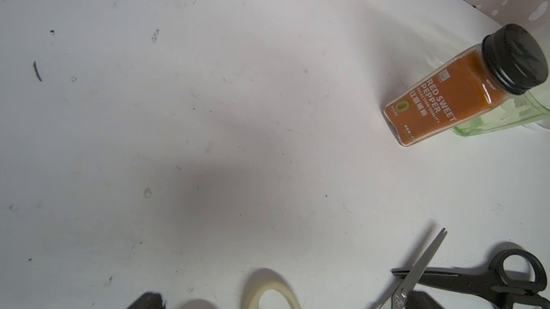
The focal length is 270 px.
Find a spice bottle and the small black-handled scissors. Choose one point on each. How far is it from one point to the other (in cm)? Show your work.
Spice bottle: at (501, 66), depth ≈ 16.8 cm
Small black-handled scissors: at (501, 289), depth ≈ 23.6 cm
Difference in the image plane ≈ 17.5 cm
Depth difference = 23.6 − 16.8 = 6.8 cm
Total distance = √(difference in the image plane² + depth difference²) = √(17.5² + 6.8²) = 18.8 cm
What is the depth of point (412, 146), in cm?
26.1
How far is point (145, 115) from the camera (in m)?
0.180
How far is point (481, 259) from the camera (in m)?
0.250
